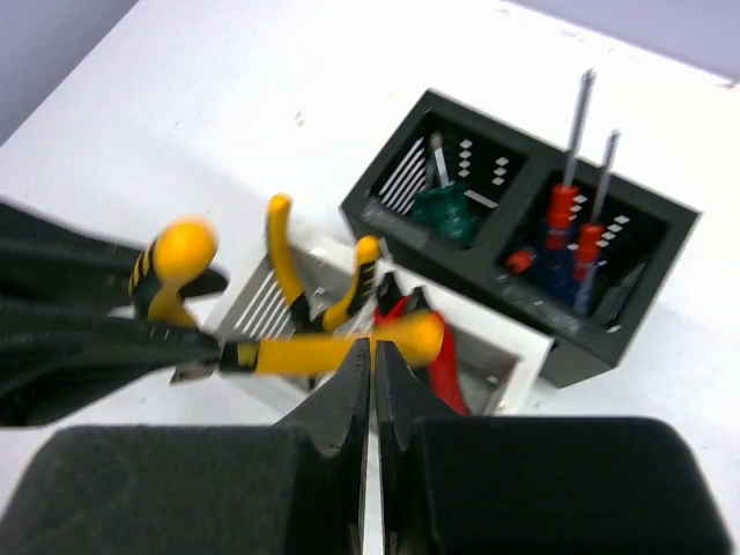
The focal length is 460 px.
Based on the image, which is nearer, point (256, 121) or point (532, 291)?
point (532, 291)

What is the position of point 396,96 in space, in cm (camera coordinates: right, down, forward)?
(2.1, -19.1, 47.1)

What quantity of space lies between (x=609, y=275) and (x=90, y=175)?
0.521 meters

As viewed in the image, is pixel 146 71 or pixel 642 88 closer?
pixel 642 88

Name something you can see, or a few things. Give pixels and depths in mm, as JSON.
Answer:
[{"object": "pliers", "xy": [295, 353], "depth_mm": 189}]

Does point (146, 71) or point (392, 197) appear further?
point (146, 71)

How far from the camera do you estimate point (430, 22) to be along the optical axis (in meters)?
0.498

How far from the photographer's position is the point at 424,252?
27.3 centimetres

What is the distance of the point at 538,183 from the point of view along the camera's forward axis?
277 mm

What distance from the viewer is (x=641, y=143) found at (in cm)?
41.8

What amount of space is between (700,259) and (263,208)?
39.3 cm

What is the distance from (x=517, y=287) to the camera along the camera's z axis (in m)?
0.259

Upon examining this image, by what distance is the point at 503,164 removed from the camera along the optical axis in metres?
0.306

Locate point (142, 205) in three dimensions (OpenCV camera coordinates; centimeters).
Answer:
(-24.2, -7.8, 46.8)

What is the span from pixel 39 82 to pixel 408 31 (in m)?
0.448

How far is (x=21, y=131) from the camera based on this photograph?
0.526 metres

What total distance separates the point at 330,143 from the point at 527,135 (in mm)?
229

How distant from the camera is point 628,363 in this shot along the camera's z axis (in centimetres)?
35.8
